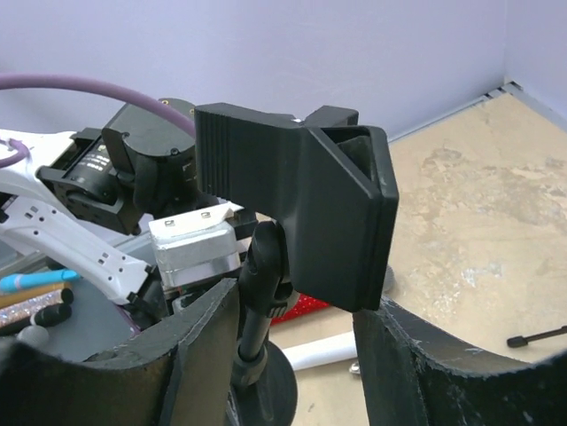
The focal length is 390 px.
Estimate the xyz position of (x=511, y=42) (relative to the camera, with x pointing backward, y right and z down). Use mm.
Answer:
(-749, 458, -342)

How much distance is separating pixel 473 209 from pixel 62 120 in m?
0.750

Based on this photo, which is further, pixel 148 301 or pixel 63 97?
pixel 63 97

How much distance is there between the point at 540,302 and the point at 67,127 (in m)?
0.833

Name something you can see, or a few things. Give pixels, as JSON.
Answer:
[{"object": "black microphone", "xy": [299, 195]}]

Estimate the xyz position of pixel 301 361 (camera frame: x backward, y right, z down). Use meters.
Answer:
(-0.532, 0.026, 0.207)

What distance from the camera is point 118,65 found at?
26.88 inches

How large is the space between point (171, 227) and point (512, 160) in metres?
0.646

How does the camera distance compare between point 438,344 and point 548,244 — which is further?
point 548,244

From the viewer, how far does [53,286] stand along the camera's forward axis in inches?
34.14

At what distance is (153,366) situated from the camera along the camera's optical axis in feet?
0.208

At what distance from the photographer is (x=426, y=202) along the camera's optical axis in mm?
664

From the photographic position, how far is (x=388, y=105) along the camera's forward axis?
0.816 m

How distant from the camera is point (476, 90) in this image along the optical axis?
32.48 inches

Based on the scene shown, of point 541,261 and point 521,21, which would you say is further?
point 521,21

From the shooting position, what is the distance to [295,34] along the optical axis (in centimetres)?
69.4

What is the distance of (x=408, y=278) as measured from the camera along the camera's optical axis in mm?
582

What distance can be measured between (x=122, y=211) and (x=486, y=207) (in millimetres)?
548
